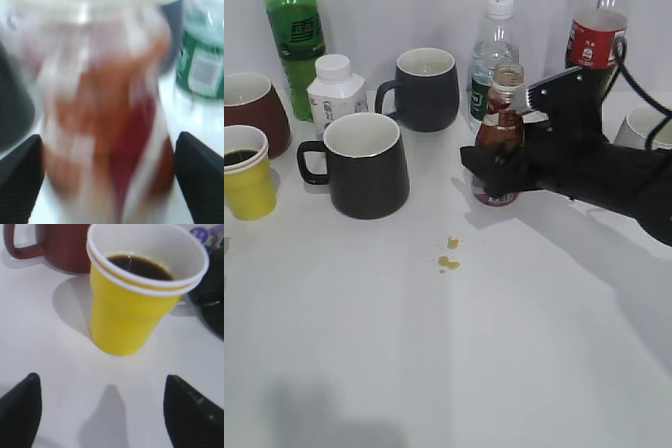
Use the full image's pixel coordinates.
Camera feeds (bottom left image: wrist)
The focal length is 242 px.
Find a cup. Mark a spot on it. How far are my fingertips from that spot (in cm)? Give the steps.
Where the fingertips would meet: at (102, 399), depth: about 12.0 cm
Cup: at (126, 320), depth: about 15.4 cm
Forward = object depth - fingertip depth = 15.4 - 12.0 = 3.4 cm
Right of the fingertips: about 1.6 cm
Down from the fingertips: about -3.9 cm
Straight-line distance = sqrt(forward^2 + right^2 + down^2) = sqrt(3.4^2 + 1.6^2 + (-3.9)^2) = 5.4 cm
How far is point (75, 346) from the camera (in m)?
0.190
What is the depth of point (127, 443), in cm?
14.9
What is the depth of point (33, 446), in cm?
14.1
